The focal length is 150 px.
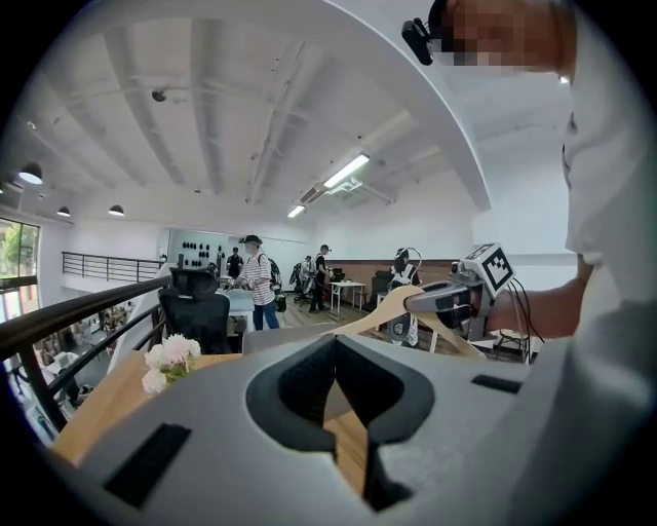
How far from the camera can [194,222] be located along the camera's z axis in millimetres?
4540

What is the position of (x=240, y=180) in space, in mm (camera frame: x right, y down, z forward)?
(-2644, -2399, 3951)

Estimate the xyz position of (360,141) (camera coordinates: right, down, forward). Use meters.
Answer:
(0.548, -2.099, 2.302)

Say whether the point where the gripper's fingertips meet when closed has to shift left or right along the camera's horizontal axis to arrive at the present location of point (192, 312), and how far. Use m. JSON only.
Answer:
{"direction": "left", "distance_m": 0.892}

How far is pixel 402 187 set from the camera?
3.195 metres

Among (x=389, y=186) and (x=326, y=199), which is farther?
(x=326, y=199)

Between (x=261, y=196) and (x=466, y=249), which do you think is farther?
(x=261, y=196)

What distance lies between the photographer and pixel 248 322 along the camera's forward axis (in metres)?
1.385

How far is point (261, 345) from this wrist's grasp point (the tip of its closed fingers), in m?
0.489

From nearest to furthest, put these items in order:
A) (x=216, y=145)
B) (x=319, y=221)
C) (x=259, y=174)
(x=216, y=145) < (x=259, y=174) < (x=319, y=221)

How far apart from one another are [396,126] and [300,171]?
2382 mm

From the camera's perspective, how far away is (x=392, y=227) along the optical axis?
3.461 metres

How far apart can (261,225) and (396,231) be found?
461.4 cm

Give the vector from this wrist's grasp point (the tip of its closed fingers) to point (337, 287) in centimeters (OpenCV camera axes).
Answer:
(20.5, 68.5, 417.2)

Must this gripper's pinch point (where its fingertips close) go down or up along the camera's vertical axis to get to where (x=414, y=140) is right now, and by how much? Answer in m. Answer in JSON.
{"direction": "up", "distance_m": 1.950}

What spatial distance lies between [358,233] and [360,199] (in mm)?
976

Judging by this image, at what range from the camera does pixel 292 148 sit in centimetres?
263.4

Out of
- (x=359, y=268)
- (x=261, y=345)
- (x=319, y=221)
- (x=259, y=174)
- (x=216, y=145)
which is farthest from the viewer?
(x=319, y=221)

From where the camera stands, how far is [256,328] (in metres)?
2.062

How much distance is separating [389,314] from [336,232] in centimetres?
510.8

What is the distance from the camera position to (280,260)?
5595 mm

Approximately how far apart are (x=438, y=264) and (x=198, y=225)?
7301 millimetres

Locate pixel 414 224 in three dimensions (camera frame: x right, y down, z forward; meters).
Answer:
(1.796, -0.772, 3.015)

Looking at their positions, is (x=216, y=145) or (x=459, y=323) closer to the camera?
(x=459, y=323)

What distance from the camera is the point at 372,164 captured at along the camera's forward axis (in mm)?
2678

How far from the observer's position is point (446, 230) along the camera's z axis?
2.456 metres

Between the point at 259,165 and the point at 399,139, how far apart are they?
9.392 feet
